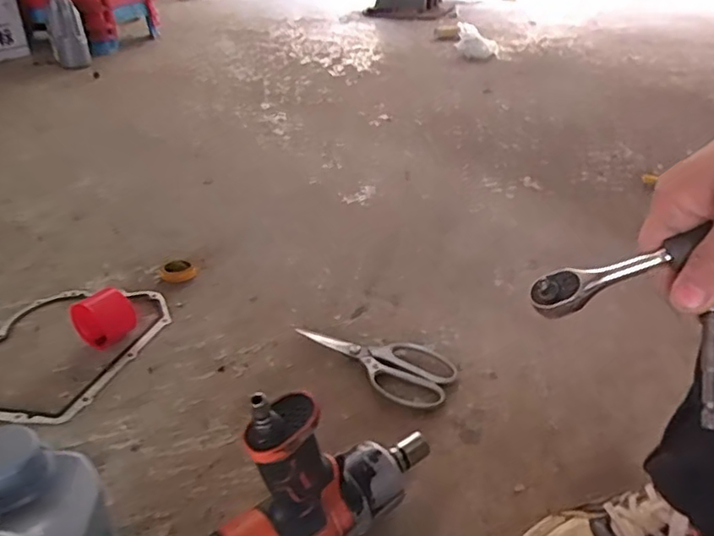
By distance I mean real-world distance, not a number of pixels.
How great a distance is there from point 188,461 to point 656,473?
427mm

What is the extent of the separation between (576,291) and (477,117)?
1412 mm

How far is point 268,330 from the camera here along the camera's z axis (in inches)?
30.08

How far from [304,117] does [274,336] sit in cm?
95.3

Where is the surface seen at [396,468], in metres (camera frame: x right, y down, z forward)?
(0.035, 0.179, 0.520)

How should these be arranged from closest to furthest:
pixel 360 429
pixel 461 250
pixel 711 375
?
pixel 711 375
pixel 360 429
pixel 461 250

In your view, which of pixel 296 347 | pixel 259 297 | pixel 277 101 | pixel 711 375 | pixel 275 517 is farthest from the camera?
pixel 277 101

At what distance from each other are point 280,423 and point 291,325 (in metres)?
0.39

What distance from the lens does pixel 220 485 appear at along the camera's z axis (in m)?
0.56

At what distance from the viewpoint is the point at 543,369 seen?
71.7 cm

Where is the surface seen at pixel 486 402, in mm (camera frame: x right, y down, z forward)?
(147, 154, 666)

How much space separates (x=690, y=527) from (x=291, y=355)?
44.7 cm

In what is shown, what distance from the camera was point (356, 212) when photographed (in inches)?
42.13

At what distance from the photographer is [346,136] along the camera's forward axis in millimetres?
1415

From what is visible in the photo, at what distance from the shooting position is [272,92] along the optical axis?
1812 mm

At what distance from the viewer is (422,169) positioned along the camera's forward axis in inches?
50.68

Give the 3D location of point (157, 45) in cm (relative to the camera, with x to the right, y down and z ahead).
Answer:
(-82.9, -92.6, 239.2)

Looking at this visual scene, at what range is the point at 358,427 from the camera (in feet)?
2.04

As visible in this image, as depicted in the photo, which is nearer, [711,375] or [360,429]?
[711,375]

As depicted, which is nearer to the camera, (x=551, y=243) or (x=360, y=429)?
(x=360, y=429)

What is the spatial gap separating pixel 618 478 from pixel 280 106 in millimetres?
1378

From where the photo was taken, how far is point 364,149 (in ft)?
4.49

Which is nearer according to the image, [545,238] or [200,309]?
[200,309]
